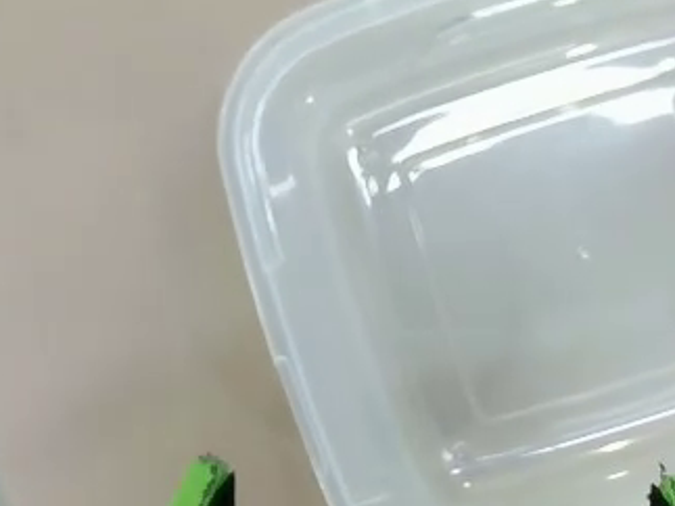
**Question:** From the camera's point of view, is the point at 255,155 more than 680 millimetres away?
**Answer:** No.

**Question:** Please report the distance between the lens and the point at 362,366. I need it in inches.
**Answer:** 12.0 inches.

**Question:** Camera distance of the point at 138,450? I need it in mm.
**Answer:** 316 millimetres.

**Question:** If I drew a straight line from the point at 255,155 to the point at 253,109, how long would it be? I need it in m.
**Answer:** 0.018 metres.

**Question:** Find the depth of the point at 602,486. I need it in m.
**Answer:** 0.305 metres.

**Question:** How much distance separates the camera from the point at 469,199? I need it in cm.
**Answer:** 29.5 centimetres.

